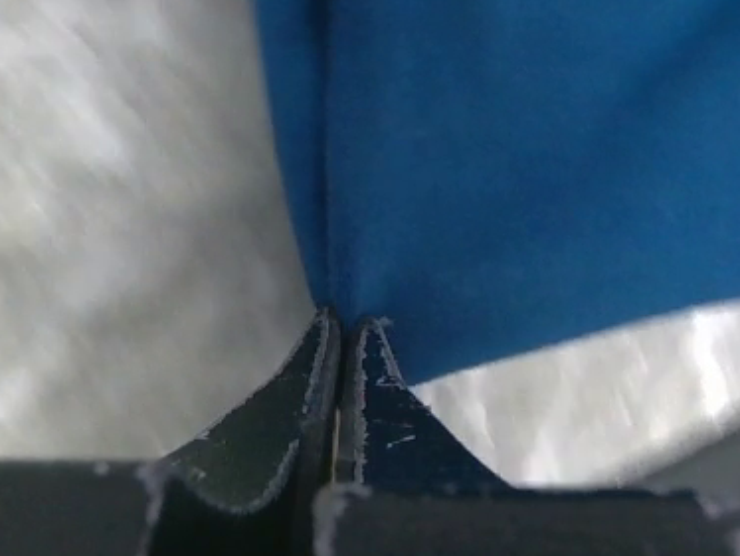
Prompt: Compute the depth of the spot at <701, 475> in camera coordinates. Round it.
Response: around 25 cm

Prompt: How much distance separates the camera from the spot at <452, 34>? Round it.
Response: around 15 cm

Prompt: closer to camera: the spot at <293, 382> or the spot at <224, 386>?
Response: the spot at <293, 382>

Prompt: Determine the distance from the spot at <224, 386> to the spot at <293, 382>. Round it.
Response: around 6 cm

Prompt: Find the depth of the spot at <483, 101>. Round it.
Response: around 16 cm

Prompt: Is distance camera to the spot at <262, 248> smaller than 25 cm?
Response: yes

